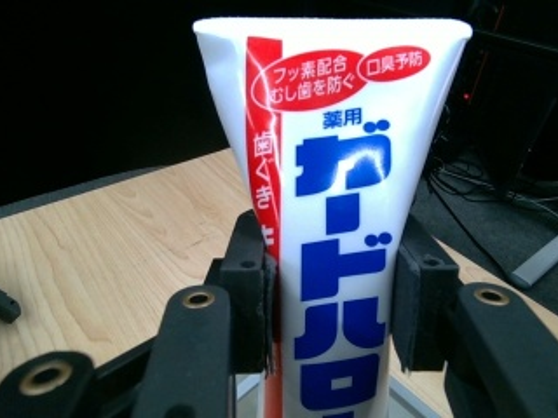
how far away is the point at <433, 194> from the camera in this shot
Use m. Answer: About 1.714 m
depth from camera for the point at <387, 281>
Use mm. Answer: About 83 mm
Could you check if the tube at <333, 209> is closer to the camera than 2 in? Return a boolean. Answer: False
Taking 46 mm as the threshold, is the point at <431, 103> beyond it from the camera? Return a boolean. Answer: True
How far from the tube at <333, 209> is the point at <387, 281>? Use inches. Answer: About 0.8 in
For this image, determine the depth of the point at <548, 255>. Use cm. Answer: About 136.6 cm
